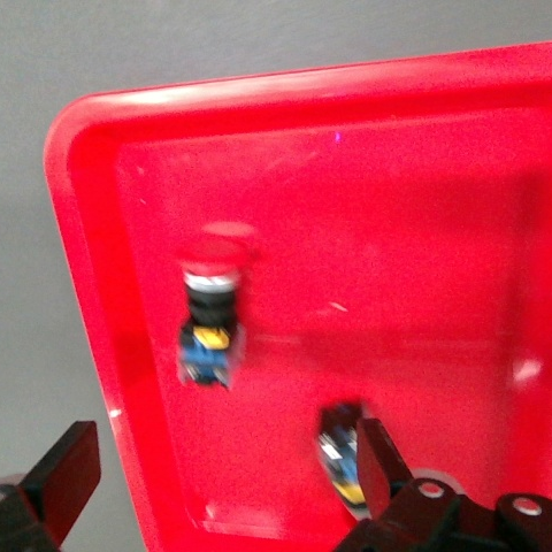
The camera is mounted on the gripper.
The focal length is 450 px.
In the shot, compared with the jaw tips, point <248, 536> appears lower.
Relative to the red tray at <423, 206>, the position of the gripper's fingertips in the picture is lower.
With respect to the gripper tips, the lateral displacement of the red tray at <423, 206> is 0.09 metres right.
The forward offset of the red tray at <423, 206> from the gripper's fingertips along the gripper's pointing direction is 0.07 metres.
